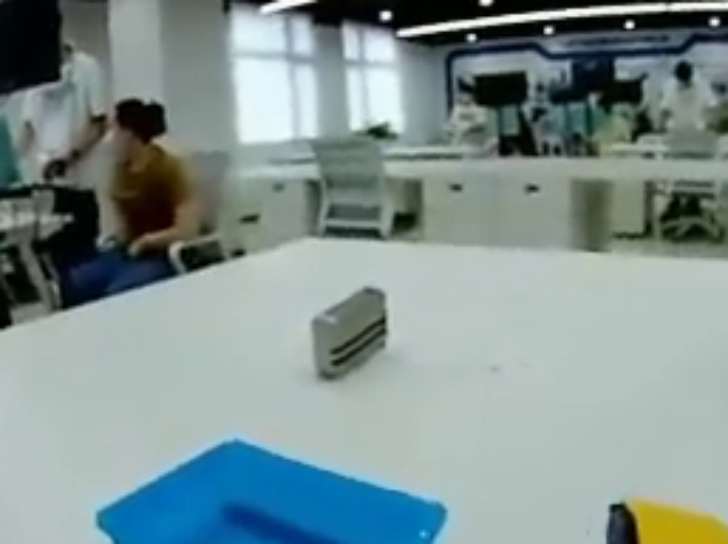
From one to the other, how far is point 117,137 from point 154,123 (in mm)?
153

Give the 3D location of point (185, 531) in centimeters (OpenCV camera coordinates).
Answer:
(-11.2, 17.4, 35.9)

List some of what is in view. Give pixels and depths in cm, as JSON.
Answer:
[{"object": "container", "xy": [355, 519], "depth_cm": 34.4}]

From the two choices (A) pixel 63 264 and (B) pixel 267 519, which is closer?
(B) pixel 267 519

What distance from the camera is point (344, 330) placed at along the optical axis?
62.5 centimetres

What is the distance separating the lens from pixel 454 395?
1.865 ft

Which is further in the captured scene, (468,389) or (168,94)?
(168,94)

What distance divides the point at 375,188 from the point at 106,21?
120.03 inches

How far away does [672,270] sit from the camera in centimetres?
91.8

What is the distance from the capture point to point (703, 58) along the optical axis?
4673 mm

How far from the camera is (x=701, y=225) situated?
13.617 feet

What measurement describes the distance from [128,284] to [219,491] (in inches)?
72.52

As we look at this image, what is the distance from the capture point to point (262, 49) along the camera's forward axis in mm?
5351

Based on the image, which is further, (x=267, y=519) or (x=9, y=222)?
(x=9, y=222)

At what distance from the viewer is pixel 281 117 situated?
5598mm

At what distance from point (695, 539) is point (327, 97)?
573.5 centimetres

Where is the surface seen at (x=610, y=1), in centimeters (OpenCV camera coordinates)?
(238.7, -243.5, 487.5)

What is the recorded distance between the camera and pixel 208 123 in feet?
13.33
